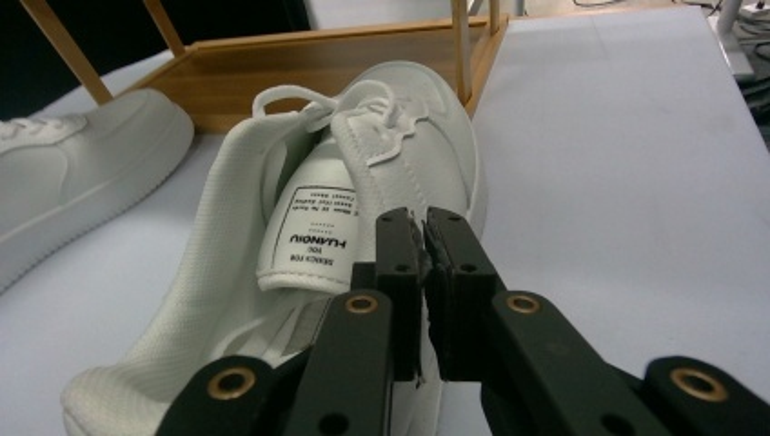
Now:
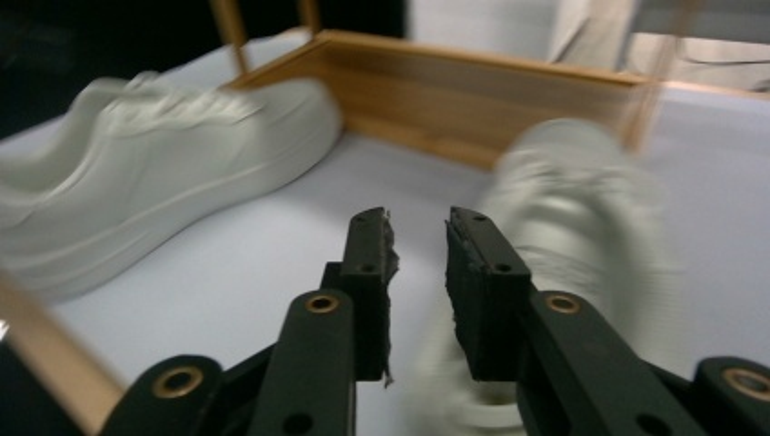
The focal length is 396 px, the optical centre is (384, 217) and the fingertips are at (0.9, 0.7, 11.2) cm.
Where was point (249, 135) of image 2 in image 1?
[75, 154]
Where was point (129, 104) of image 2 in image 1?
out of view
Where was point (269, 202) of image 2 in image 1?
[125, 219]
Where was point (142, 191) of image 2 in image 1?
out of view
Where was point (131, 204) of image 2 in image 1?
out of view
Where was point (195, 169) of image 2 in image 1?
[19, 202]
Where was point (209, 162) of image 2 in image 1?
[33, 191]
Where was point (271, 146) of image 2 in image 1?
[109, 161]
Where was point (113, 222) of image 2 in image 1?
out of view
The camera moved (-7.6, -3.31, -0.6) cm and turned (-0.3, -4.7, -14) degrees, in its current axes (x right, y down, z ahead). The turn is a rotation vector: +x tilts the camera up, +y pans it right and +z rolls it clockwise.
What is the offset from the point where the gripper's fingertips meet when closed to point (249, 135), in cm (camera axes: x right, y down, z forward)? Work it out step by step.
Same point in image 1: (75, 154)
Lens distortion: small
Corrected for the turn = (75, 154) rotated by (0.3, 4.7, 14) degrees = (146, 90)
Parallax in x = 146 - 249 = -103 px
Pixels from centre = 146 - 384 = -238 px
Depth = (focal length * move right - pixels from centre * move ahead) / parallax = (396 * (-7.6) - (-238) * (-0.6)) / (-103) = (-3009.6 - 142.8) / (-103) = -3152.4 / (-103) = 30.6 cm
Right of the camera = (x - centre x) * depth / focal length = (249 - 384) * 30.6 / 396 = -10.4 cm
Down from the camera = (y - centre y) * depth / focal length = (135 - 217) * 30.6 / 396 = -6.3 cm
From the fingertips = (right, down, depth) - fingertips = (-10.4, -6.3, 30.6) - (0.9, 0.7, 11.2) = (-11.3, -7.0, 19.4) cm
Would closing now pinch that exact spot? no
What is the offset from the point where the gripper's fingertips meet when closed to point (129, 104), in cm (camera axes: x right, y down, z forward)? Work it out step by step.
Same point in image 1: out of view, so can't triangulate
Estimated depth ~ 26.7 cm
Right of the camera = (x - centre x) * depth / focal length = (129 - 384) * 26.7 / 396 = -17.2 cm
Down from the camera = (y - centre y) * depth / focal length = (104 - 217) * 26.7 / 396 = -7.6 cm
From the fingertips = (right, down, depth) - fingertips = (-17.2, -7.6, 26.7) - (0.9, 0.7, 11.2) = (-18.1, -8.3, 15.5) cm
Would closing now pinch that exact spot? no
